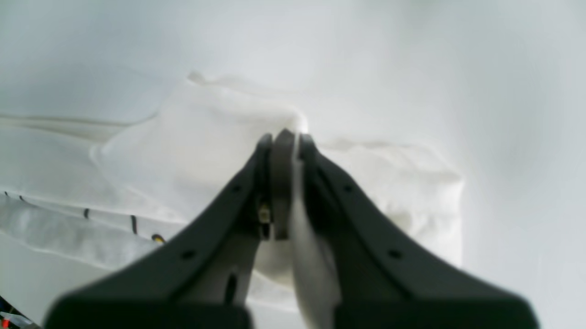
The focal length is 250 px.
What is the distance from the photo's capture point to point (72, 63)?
8.24 inches

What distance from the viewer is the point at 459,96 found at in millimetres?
187

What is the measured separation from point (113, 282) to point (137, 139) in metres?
0.19

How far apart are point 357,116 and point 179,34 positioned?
0.16 metres

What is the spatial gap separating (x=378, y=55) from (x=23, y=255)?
0.36m

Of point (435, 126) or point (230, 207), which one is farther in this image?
point (435, 126)

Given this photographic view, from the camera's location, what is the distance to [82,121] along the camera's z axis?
21.1cm

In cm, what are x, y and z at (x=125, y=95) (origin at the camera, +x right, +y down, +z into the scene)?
(-14.0, -5.8, 20.8)

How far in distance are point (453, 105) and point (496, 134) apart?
0.04 metres

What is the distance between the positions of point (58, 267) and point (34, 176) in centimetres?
8.6

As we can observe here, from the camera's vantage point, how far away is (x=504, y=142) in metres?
0.19

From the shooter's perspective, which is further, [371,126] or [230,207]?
[371,126]

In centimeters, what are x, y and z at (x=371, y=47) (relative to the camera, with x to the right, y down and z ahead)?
(5.9, -9.0, 19.1)

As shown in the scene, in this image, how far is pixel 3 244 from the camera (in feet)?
0.77

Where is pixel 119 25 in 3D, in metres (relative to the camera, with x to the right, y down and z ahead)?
(-0.143, -0.115, 0.204)

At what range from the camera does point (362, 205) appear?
0.08 m

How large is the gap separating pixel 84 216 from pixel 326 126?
221mm

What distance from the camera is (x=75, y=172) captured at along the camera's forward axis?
0.22 m

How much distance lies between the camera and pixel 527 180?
0.621 ft

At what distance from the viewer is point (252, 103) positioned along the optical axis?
0.660 feet
